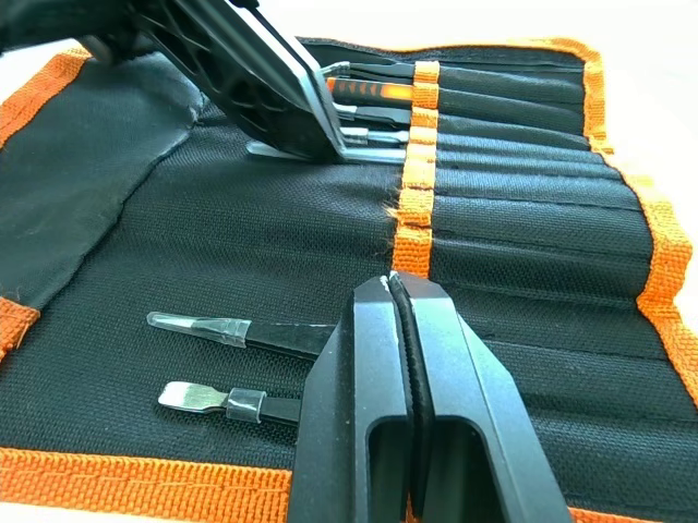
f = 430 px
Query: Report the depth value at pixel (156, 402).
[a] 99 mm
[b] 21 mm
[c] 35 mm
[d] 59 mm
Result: [a] 99 mm
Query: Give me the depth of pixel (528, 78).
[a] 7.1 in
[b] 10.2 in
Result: [a] 7.1 in
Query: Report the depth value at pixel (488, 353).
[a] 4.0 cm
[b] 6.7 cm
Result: [b] 6.7 cm
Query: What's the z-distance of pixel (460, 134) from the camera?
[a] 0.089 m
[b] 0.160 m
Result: [b] 0.160 m
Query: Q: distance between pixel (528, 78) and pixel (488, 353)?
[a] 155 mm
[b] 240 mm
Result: [a] 155 mm
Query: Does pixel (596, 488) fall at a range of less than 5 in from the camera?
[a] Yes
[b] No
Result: [a] Yes
